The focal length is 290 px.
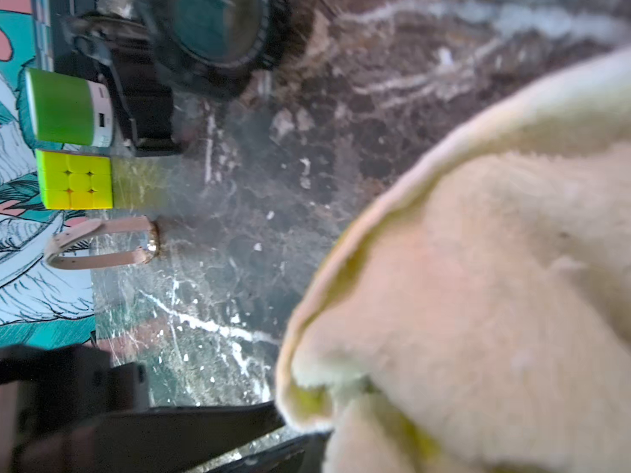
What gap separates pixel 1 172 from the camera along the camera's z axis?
0.457 m

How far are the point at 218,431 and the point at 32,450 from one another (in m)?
0.046

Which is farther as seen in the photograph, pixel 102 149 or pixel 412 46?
pixel 102 149

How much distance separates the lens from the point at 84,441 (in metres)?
0.078

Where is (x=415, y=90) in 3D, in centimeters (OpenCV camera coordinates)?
(3.1, -4.2, 8.5)

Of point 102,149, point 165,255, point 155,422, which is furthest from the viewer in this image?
point 102,149

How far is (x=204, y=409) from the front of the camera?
0.093 metres

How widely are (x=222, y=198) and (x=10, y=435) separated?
0.390 feet

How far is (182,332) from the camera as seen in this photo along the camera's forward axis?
244 millimetres

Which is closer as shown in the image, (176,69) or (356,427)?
(356,427)

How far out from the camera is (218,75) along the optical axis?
11.8 centimetres

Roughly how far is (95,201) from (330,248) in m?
0.343

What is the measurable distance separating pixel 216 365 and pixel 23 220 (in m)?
0.477

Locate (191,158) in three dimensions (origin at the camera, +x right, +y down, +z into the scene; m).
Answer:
(-0.081, -0.048, 0.201)

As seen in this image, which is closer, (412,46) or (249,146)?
(412,46)

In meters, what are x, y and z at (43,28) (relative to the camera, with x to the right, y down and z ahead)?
(-0.287, -0.208, 0.337)

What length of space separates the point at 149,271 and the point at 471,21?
30.4cm

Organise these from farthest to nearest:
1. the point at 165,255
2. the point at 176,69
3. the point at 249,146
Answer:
the point at 165,255
the point at 249,146
the point at 176,69

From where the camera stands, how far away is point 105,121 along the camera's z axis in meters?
0.314

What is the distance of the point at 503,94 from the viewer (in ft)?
0.225

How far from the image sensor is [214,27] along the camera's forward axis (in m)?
0.111

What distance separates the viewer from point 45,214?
19.57 inches
